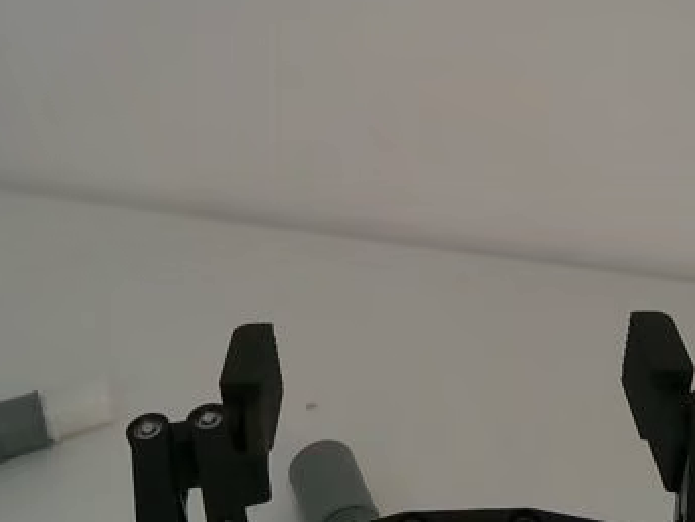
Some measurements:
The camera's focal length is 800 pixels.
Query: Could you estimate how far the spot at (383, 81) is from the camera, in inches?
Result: 17.4 in
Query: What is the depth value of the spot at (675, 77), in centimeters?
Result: 39.6 cm
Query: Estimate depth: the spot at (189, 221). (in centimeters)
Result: 50.8 cm
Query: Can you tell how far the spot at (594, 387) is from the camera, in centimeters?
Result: 37.8 cm
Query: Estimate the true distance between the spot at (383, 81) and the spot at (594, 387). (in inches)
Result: 7.9 in
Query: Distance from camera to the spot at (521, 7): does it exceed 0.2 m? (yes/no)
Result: yes
